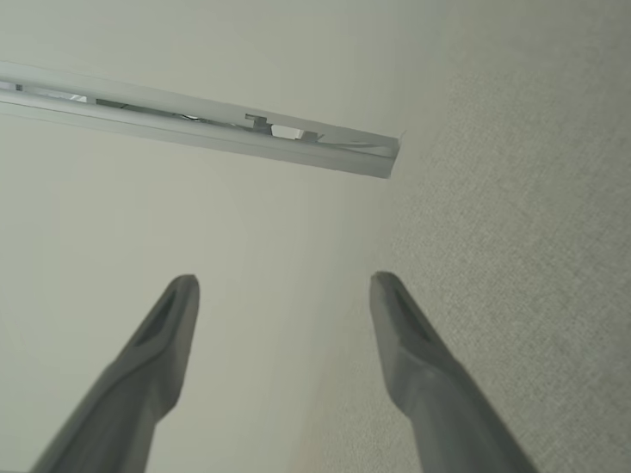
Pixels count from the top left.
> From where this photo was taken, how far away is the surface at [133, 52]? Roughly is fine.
around 61 centimetres
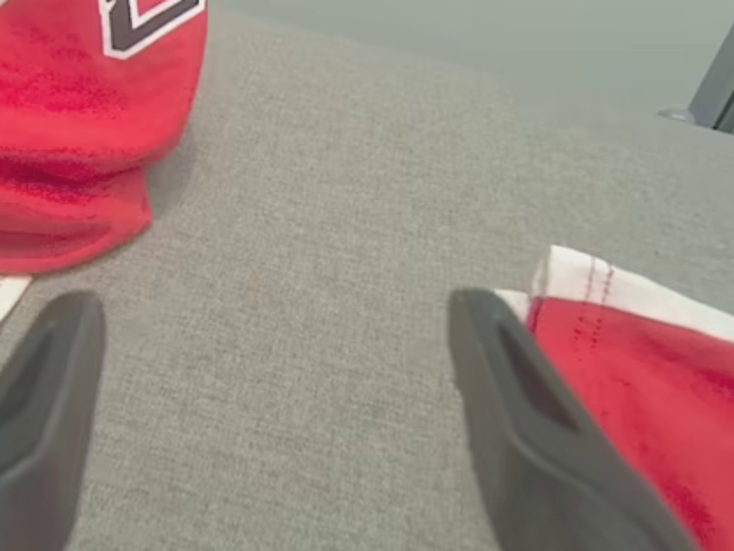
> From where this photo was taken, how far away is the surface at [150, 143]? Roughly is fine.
around 25 centimetres
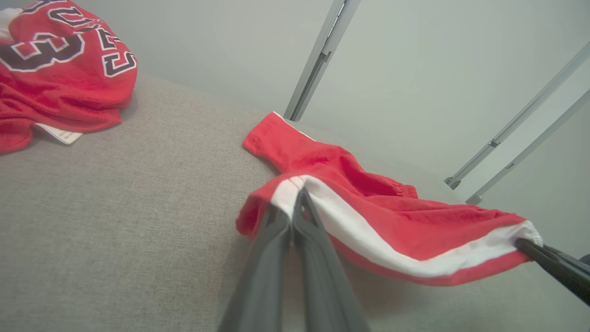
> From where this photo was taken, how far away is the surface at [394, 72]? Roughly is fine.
around 80 centimetres
